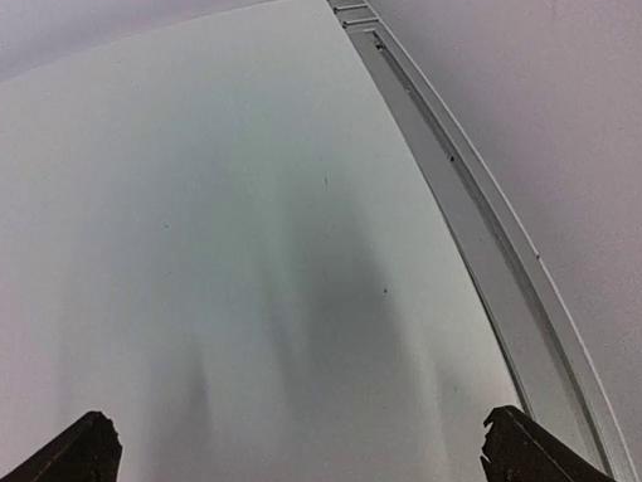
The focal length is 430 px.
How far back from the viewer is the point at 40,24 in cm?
31.6

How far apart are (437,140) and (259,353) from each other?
168 mm

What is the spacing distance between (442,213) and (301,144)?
0.094 meters

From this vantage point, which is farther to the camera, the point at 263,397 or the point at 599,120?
the point at 263,397

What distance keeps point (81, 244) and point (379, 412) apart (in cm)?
18.4

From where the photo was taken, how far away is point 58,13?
1.029 ft

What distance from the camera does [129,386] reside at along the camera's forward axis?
178mm

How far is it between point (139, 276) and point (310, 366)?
101mm

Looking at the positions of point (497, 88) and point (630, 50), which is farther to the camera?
point (497, 88)

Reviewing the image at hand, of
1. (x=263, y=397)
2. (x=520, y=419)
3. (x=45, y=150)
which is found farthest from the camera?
(x=45, y=150)

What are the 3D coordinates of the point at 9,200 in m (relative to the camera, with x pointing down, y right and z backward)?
(-0.026, -0.217, -0.247)

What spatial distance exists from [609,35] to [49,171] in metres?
0.328

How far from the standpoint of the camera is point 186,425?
0.169 m

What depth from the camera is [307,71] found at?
0.989ft

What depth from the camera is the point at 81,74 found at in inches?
12.91

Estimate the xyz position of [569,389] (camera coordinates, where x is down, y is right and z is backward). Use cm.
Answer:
(6.9, 11.5, -17.1)

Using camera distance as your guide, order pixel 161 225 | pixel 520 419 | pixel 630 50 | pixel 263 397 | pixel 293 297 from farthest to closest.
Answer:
1. pixel 161 225
2. pixel 293 297
3. pixel 263 397
4. pixel 630 50
5. pixel 520 419

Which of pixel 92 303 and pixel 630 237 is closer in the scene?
pixel 630 237

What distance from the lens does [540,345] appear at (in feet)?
0.604

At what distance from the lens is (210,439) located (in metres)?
0.165

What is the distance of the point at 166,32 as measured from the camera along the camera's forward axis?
14.09 inches

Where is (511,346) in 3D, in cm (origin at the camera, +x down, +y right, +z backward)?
(5.0, 8.9, -18.5)

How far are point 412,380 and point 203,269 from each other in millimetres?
114
